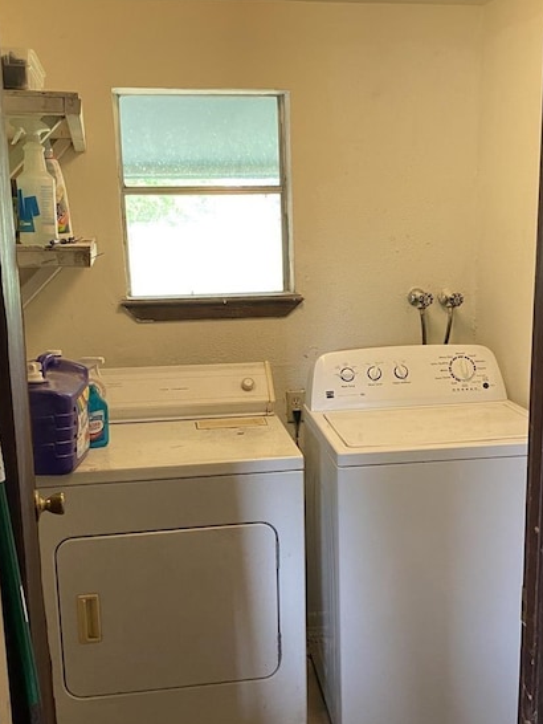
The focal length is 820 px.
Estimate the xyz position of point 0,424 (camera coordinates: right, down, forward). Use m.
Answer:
(-0.37, 0.09, 1.15)

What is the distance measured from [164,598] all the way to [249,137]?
5.19 ft

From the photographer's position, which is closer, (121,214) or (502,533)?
(502,533)

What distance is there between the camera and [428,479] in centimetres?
213

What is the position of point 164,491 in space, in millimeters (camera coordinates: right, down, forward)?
(-274, 334, 2108)

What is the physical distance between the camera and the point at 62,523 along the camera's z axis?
209 centimetres

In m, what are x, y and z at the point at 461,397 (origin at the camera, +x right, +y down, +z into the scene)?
(0.63, 0.12, 2.68)

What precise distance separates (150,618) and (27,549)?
101cm

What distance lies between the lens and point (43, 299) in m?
2.78

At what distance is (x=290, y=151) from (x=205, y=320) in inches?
25.4

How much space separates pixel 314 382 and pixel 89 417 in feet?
2.45

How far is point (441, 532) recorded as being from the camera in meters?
2.15

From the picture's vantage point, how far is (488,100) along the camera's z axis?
9.22ft

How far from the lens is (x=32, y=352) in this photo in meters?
2.81

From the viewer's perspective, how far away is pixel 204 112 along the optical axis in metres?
2.82

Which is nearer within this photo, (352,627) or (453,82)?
(352,627)

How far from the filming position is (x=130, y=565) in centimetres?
212

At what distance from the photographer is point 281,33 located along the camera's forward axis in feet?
8.96

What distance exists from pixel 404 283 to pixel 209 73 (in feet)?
3.19

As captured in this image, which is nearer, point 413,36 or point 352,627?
point 352,627

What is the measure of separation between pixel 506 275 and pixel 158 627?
5.18 feet
